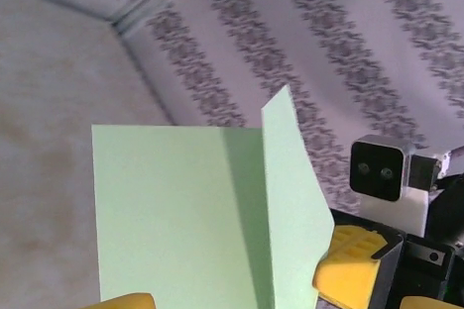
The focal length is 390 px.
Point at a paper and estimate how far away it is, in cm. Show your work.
Location: (215, 223)
Endpoints: (99, 257), (327, 245)
Size in pixels = √((327 − 99)² + (257 − 245)²) = 228 px
Actual size ≈ 12.3 cm
Distance from the camera = focal length × actual size / size in pixels = 390 × 12.3 / 228 = 21.0 cm
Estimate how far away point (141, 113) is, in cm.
65.5
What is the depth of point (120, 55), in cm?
69.9
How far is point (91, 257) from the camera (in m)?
0.406
